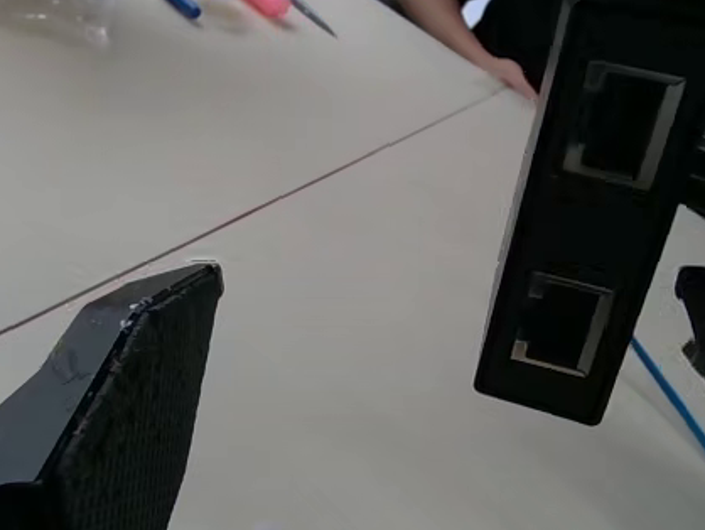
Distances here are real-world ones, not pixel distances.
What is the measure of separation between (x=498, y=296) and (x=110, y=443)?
0.060 m

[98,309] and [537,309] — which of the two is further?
[537,309]

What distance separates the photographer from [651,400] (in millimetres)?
348

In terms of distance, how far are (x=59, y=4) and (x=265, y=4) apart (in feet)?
0.649

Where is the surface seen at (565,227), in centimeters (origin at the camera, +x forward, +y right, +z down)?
(9.7, 3.1, -0.6)

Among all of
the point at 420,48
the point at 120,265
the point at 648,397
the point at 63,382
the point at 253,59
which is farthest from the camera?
the point at 420,48

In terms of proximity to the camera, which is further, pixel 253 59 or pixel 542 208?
pixel 253 59

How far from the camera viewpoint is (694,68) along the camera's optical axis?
86mm

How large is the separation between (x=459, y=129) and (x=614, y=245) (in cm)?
48.1

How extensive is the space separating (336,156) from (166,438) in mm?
347

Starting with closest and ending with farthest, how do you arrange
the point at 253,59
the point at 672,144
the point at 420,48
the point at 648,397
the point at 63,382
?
the point at 63,382
the point at 672,144
the point at 648,397
the point at 253,59
the point at 420,48

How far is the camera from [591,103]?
9.1 centimetres

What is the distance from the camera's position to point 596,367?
0.103 m

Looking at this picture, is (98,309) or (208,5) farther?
(208,5)

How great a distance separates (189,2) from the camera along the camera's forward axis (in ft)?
1.567

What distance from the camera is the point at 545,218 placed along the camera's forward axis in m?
0.097

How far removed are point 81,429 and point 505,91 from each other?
74.4 cm

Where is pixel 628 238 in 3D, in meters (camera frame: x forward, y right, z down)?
(0.095, 0.040, -0.004)

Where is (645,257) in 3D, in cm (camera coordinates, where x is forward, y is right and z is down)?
(9.6, 4.3, -0.1)

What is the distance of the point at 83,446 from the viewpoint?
6.3 centimetres

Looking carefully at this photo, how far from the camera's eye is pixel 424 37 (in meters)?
0.756

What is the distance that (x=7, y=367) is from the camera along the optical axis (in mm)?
211
